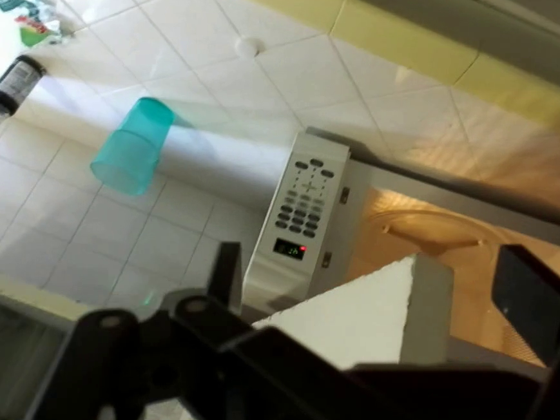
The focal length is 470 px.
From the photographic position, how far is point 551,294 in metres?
0.128

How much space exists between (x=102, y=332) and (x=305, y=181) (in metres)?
0.542

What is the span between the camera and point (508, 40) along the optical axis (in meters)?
0.475

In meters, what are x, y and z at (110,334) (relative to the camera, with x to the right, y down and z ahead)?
(-0.037, 0.027, 0.103)

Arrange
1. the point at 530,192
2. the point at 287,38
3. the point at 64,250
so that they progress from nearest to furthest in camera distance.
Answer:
the point at 287,38 → the point at 530,192 → the point at 64,250

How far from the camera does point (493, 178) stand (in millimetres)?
649

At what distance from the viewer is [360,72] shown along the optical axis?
1.843ft

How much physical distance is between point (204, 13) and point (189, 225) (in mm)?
483

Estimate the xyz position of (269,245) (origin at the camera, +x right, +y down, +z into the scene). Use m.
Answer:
(-0.014, 0.044, 0.588)

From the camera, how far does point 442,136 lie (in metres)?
0.614

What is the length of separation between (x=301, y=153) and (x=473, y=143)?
223 millimetres

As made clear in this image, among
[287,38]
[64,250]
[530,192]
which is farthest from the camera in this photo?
[64,250]

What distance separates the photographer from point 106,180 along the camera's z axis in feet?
2.377

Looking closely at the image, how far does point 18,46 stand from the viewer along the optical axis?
72.6cm

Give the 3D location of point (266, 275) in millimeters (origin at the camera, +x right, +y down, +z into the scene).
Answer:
(-16, 79, 572)

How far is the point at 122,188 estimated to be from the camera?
0.733 m

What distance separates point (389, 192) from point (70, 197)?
0.605m

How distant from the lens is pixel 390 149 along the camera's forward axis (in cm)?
66.2

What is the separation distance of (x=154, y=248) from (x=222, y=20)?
0.498 meters

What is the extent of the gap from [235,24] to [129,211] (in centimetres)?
49.8

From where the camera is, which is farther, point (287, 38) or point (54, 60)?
point (54, 60)

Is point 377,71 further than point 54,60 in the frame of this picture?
No

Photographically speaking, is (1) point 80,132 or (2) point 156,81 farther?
(1) point 80,132
